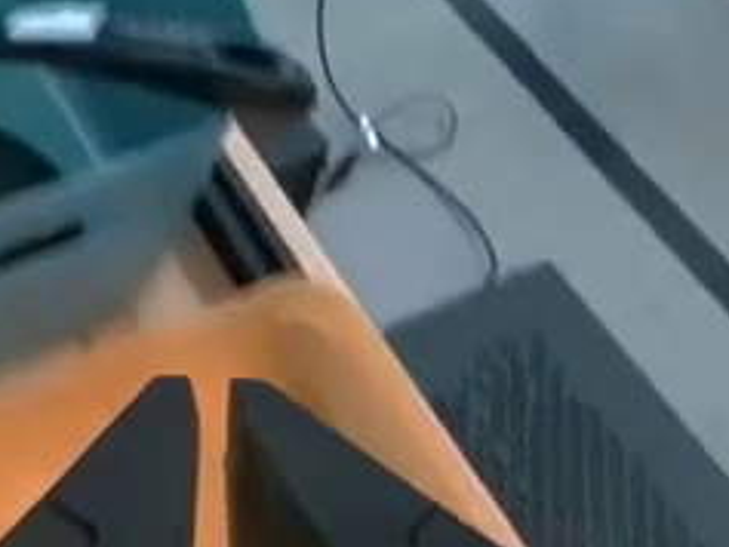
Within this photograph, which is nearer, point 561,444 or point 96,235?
point 96,235

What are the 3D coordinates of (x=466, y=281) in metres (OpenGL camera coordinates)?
(0.136, -0.011, -1.513)

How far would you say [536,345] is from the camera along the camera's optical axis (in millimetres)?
622

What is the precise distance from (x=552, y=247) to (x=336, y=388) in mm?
1281

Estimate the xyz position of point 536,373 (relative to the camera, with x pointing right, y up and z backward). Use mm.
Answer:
(94, -57, -612)

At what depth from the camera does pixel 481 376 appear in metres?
0.601

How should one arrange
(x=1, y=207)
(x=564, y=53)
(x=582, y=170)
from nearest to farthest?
(x=1, y=207)
(x=582, y=170)
(x=564, y=53)

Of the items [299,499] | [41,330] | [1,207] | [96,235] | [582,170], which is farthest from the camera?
[582,170]

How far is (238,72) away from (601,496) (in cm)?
39.0

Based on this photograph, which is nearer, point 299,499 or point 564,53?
point 299,499

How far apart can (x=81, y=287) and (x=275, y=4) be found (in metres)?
1.519

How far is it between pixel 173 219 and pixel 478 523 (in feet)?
0.428

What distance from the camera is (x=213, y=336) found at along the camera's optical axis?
1.032 ft

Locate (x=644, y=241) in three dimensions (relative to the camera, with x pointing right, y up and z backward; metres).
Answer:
(0.406, 0.050, -1.640)

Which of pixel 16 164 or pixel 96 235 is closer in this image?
pixel 96 235

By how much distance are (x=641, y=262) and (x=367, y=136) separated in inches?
17.50

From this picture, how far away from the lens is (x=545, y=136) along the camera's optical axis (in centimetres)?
171.6

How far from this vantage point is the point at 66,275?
299mm

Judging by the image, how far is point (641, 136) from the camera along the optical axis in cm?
177.1

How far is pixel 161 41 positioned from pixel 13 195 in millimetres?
86

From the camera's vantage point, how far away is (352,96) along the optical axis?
1.669m

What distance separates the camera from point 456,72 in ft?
5.767

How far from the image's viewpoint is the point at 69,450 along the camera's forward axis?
31.7cm
